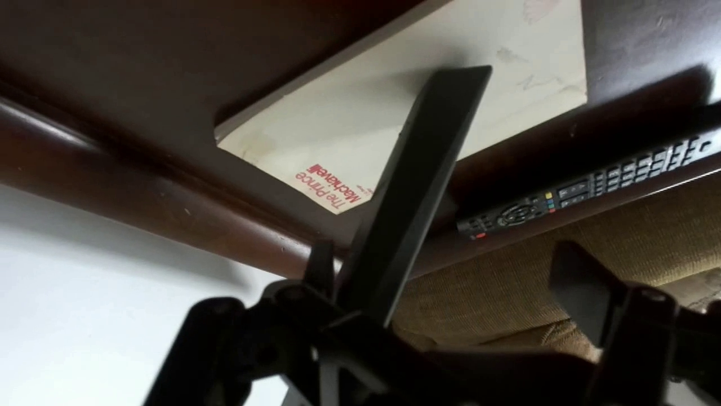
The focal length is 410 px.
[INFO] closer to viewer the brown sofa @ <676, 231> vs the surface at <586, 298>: The surface at <586, 298>.
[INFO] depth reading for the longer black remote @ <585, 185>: 31 cm.
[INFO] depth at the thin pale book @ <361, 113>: 23 cm.
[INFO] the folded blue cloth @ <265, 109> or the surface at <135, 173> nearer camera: Not in view.
